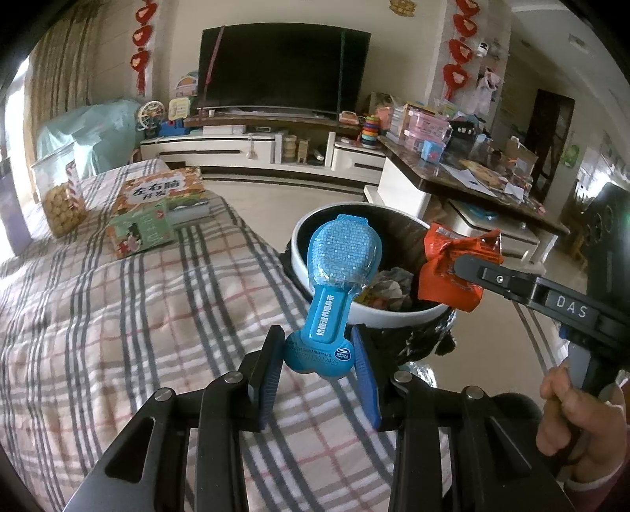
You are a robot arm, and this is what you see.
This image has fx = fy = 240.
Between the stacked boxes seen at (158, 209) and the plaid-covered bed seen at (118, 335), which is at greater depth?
The stacked boxes
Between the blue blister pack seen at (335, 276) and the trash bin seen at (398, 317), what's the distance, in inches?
3.7 in
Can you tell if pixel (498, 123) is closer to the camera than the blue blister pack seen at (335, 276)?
No
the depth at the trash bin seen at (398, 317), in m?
0.197 m
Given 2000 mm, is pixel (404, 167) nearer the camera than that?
Yes
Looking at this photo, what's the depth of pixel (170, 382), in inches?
5.9 in
